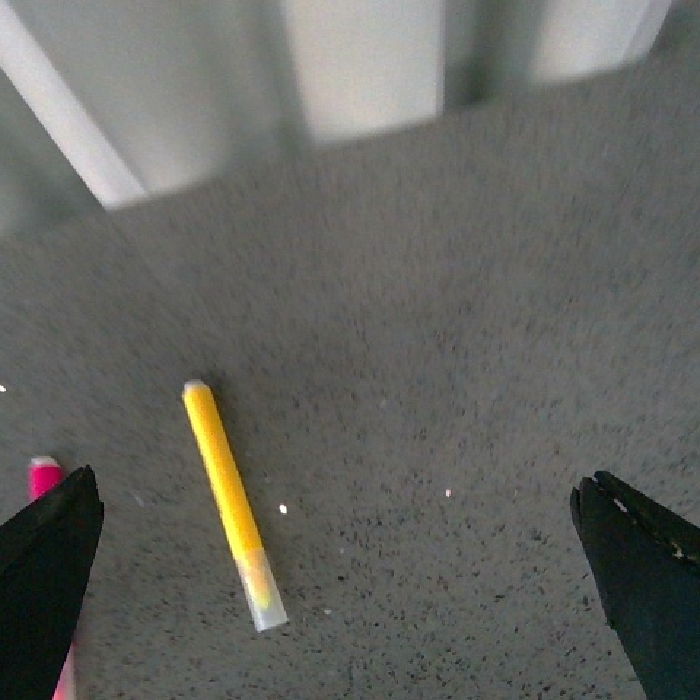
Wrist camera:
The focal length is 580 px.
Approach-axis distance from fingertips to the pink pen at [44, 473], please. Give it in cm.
17.5 centimetres.
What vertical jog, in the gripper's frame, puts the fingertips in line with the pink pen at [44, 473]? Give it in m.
Down 0.152 metres.
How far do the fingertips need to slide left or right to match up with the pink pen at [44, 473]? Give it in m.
Left 0.143 metres.
